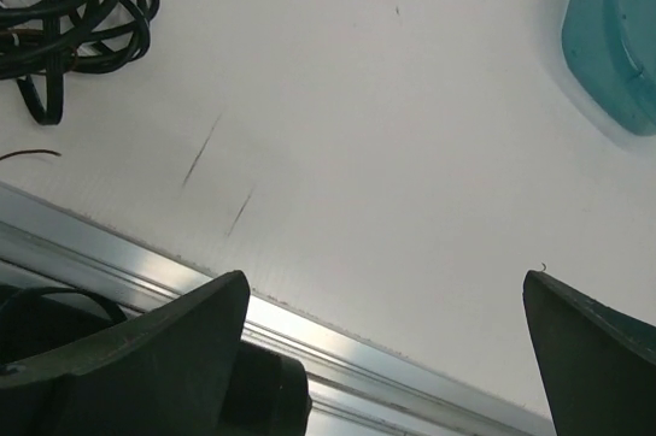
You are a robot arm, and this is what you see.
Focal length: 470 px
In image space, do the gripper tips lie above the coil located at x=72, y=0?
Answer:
no
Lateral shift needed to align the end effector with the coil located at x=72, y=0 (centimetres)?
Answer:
16.0 to the left
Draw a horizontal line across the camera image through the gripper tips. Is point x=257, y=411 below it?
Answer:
yes
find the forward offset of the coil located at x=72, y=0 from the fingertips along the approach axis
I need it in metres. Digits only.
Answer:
0.157
